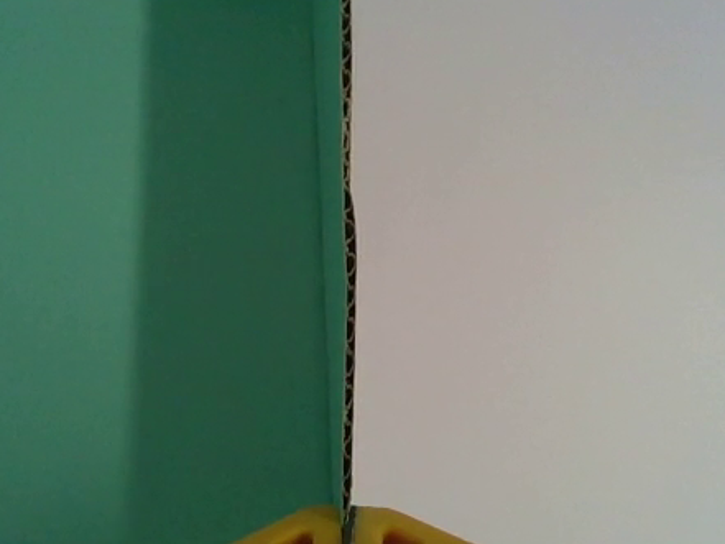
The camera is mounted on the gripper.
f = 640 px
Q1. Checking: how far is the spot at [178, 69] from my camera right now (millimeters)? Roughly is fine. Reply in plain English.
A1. 131 mm, roughly.

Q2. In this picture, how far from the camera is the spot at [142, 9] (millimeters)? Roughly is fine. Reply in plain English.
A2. Approximately 134 mm.

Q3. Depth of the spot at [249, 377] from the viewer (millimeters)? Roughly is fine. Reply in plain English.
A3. The spot at [249, 377] sits about 115 mm away.

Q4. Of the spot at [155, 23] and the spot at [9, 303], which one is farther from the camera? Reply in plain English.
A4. The spot at [155, 23] is farther.

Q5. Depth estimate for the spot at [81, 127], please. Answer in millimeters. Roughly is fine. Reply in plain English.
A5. About 125 mm from the camera.

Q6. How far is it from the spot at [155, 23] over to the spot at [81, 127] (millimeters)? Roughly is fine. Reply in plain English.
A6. It comes to 27 mm.

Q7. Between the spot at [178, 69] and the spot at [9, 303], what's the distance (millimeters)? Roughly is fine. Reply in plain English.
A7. The distance is about 56 mm.

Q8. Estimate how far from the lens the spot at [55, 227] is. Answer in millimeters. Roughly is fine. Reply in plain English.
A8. Close to 118 mm.

